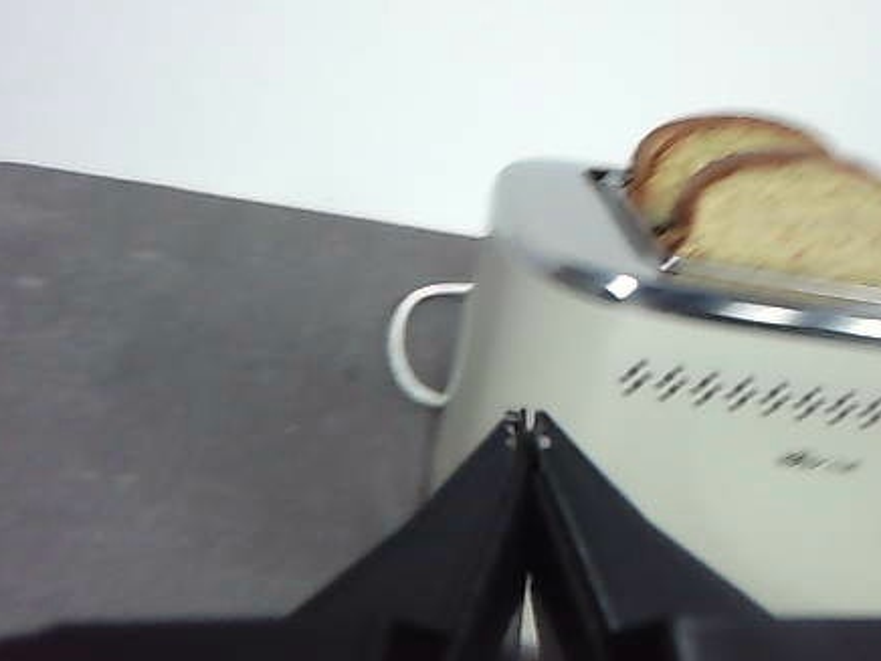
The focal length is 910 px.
If the toaster were pushed a little toward the right edge of the frame, would it get farther from the centre? Answer: yes
After a vertical cut through the gripper's center, which piece, left or right, should I keep to hold on to the toaster? Answer: right
